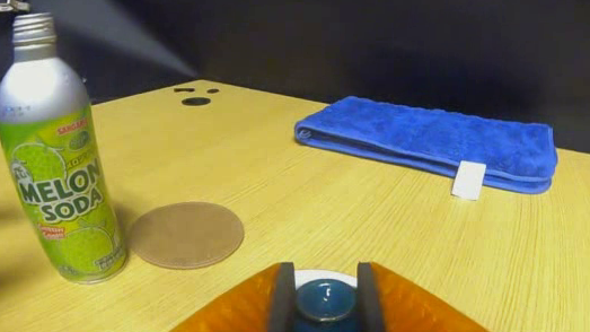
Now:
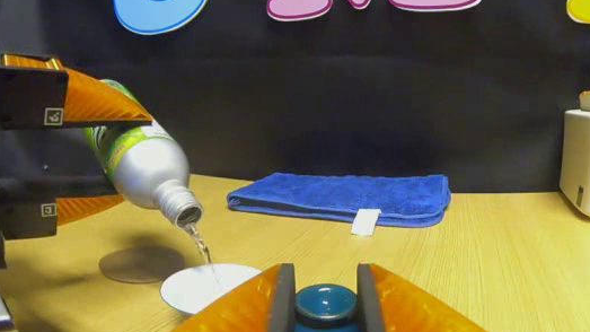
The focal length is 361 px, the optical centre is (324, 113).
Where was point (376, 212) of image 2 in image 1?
[481, 168]
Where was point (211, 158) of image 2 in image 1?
[273, 70]
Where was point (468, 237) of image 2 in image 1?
[585, 216]
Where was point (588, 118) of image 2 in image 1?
out of view
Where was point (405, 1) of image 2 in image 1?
out of view
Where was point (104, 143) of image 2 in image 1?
moved
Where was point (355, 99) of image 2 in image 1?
[463, 24]
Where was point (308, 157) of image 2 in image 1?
[394, 86]
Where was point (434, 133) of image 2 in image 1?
[548, 77]
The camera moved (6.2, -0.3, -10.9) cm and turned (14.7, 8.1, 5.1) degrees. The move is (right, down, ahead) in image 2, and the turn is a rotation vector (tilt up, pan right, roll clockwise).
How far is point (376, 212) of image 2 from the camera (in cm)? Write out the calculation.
Match in image 1: (481, 168)
Lens distortion: too large to triangulate
Depth by eye ≈ 48.7 cm
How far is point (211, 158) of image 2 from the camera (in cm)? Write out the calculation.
Match in image 1: (273, 70)
Lens distortion: too large to triangulate
Depth by eye ≈ 73.7 cm
